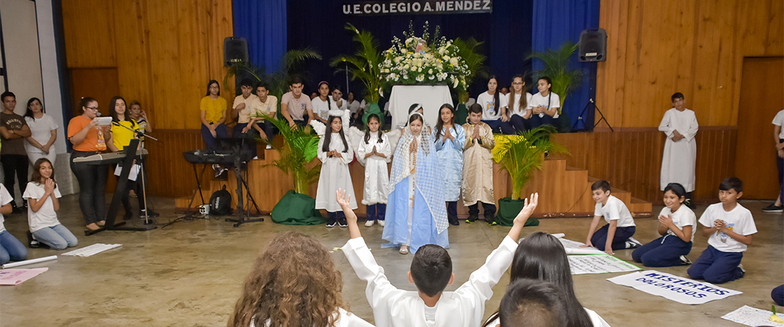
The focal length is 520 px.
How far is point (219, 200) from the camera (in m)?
6.453
